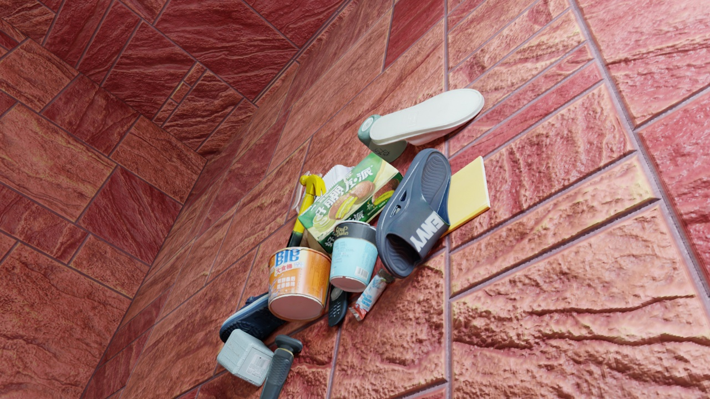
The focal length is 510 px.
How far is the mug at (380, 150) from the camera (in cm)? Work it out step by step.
Opposite edges: (363, 121), (399, 156)
True size across the view ≈ 12.5 cm
Apparent size = √((399 − 363)² + (156 − 121)²) = 50 px
Distance from the camera = focal length × true size ÷ apparent size = 510 × 12.5 ÷ 50 = 127.5 cm
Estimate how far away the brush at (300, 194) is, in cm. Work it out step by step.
Opposite edges: (320, 173), (296, 213)
True size across the view ≈ 13.9 cm
Apparent size = √((320 − 296)² + (213 − 173)²) = 47 px
Distance from the camera = focal length × true size ÷ apparent size = 510 × 13.9 ÷ 47 = 150.8 cm
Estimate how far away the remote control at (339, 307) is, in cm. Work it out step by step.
Opposite edges: (337, 287), (333, 326)
True size across the view ≈ 8.1 cm
Apparent size = √((337 − 333)² + (326 − 287)²) = 39 px
Distance from the camera = focal length × true size ÷ apparent size = 510 × 8.1 ÷ 39 = 105.9 cm
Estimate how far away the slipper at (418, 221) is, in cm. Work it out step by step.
Opposite edges: (449, 161), (384, 268)
True size across the view ≈ 22.5 cm
Apparent size = √((449 − 384)² + (268 − 161)²) = 125 px
Distance from the camera = focal length × true size ÷ apparent size = 510 × 22.5 ÷ 125 = 91.8 cm
